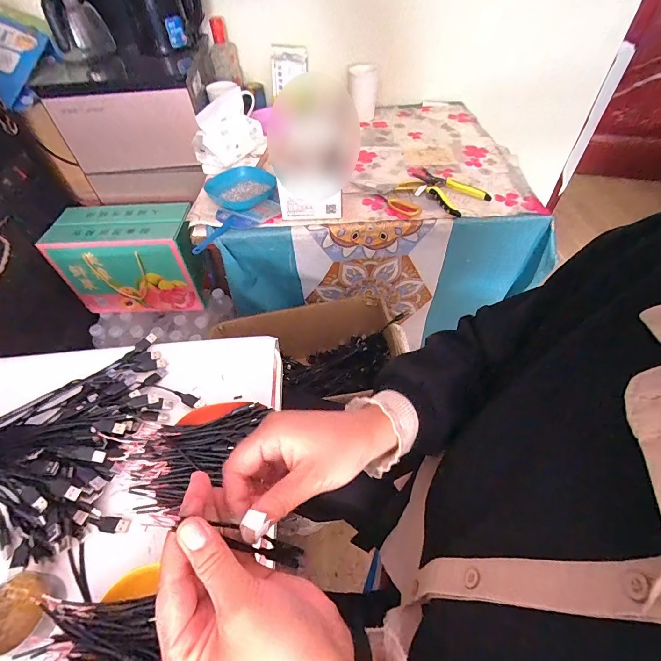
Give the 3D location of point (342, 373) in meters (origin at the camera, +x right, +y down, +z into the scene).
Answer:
(0.027, 0.095, 0.788)

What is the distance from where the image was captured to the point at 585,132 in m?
1.429

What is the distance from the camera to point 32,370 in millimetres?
540

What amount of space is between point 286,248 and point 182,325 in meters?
0.417

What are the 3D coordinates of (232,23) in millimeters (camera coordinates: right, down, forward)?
(-231, -724, 839)

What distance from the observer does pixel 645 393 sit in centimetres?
15.6

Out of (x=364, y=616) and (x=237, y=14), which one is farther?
(x=237, y=14)

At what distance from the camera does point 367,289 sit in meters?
0.834

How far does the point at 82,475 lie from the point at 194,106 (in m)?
0.746

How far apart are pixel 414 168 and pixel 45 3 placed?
79.6cm

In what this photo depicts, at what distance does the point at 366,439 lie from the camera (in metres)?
0.279

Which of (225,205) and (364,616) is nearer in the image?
(364,616)

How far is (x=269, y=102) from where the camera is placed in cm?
100.0

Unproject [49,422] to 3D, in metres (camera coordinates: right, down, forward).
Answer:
(-0.360, 0.118, 0.456)

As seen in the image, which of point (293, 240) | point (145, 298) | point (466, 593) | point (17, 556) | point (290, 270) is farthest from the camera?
point (145, 298)

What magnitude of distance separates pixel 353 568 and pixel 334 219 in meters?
0.754

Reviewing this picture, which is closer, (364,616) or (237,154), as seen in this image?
(364,616)

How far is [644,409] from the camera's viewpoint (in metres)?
0.155

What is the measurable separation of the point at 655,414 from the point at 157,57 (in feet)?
3.484

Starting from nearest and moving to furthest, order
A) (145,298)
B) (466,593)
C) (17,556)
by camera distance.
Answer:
(466,593) < (17,556) < (145,298)

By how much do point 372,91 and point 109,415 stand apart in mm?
937

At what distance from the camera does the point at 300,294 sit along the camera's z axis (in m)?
0.847

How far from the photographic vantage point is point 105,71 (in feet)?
2.659
